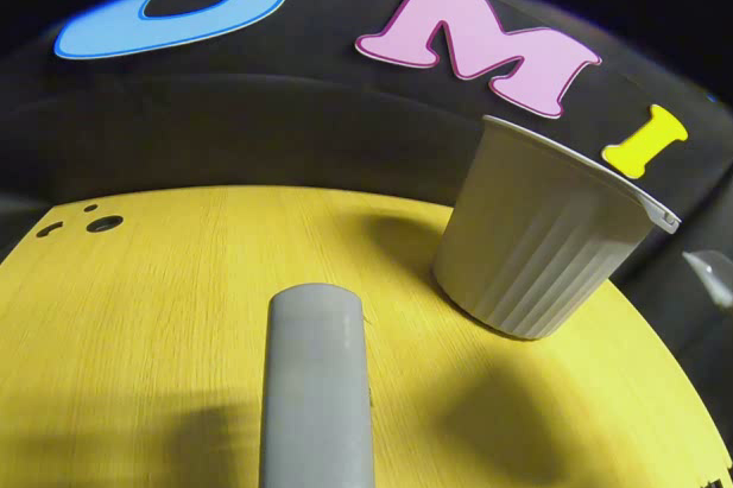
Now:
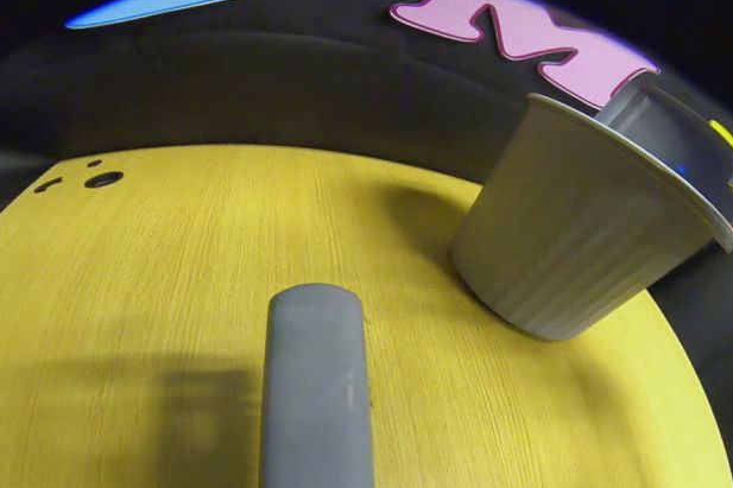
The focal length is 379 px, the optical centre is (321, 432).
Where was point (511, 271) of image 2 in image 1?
[487, 282]
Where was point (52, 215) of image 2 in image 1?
[59, 259]
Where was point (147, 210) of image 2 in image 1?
[153, 251]
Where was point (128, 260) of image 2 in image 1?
[144, 296]
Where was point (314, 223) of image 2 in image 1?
[307, 256]
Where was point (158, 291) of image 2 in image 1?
[178, 323]
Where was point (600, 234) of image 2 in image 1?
[560, 239]
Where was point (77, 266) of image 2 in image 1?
[95, 303]
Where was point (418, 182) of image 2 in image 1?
[395, 210]
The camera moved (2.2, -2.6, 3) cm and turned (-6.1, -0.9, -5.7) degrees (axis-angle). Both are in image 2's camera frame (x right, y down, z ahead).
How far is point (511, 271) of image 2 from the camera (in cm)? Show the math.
In image 1: (487, 282)
Lens distortion: too large to triangulate
Depth by eye ≈ 28.2 cm
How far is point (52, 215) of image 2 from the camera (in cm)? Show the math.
In image 1: (59, 259)
Lens distortion: too large to triangulate
Depth by eye ≈ 29.7 cm
